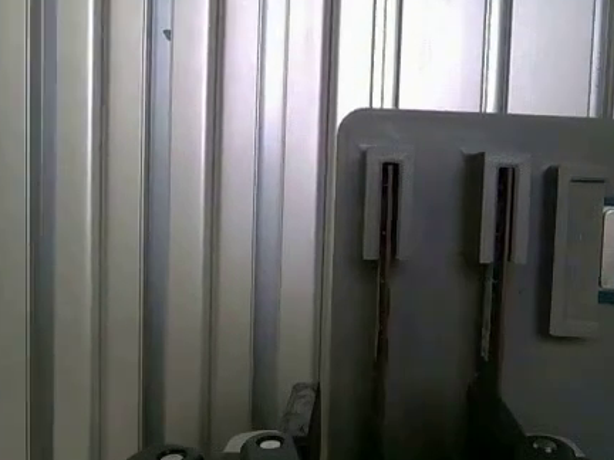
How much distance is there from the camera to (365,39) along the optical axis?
7.49 inches

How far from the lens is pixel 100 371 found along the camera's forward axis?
20.4cm

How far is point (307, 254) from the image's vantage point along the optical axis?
0.196m

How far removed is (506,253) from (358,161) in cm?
5.7

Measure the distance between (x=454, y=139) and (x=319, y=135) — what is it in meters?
0.046

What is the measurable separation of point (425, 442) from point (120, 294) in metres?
0.119

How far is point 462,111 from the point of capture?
0.623 feet

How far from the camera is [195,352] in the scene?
202 mm

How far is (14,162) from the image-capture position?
0.655 feet

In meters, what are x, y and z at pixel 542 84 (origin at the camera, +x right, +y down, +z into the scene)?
(0.082, -0.051, 0.188)

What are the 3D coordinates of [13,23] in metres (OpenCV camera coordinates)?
(-0.098, -0.070, 0.196)

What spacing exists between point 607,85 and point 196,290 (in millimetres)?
160

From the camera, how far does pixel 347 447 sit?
0.197 meters

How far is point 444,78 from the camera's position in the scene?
190 millimetres

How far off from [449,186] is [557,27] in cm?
6.8

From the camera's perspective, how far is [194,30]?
193mm

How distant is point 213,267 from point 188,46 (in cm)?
7.6

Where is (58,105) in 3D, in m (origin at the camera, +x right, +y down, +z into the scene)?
(-0.084, -0.042, 0.197)
